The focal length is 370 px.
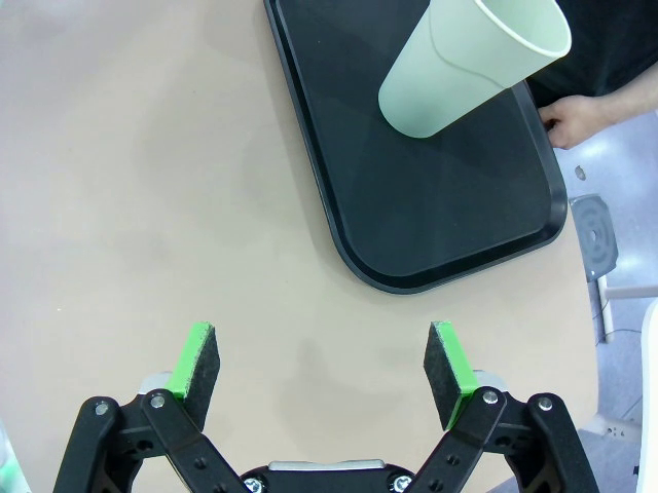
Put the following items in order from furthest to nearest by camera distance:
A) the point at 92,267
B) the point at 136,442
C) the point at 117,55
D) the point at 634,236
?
1. the point at 634,236
2. the point at 117,55
3. the point at 92,267
4. the point at 136,442

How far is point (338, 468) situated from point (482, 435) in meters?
0.035

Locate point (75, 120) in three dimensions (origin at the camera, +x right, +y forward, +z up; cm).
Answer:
(-21.8, 25.1, 11.5)

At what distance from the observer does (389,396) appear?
0.286 metres

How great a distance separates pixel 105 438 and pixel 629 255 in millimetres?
2038

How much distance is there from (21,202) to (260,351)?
0.241 metres

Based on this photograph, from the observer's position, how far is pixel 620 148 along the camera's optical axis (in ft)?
4.936

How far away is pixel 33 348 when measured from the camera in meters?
0.223

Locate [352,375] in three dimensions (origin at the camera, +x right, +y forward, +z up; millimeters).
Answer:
(17, 281, -94)

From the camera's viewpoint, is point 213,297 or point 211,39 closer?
point 213,297

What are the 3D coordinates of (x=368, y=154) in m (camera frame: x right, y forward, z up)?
(0.032, 0.304, 0.085)

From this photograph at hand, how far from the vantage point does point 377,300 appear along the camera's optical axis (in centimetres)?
29.4

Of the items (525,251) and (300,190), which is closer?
(300,190)

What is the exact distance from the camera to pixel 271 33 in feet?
0.989

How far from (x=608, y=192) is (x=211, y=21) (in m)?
1.827

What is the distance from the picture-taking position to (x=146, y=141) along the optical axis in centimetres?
26.5

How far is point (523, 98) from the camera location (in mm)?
353

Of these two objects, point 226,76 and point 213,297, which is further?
point 226,76

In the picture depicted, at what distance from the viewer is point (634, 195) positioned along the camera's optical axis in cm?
148.6

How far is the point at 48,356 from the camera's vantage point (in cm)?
22.6

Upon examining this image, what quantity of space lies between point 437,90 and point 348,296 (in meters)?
0.168

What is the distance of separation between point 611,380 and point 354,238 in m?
1.755

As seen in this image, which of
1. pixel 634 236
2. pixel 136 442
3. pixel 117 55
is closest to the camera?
pixel 136 442
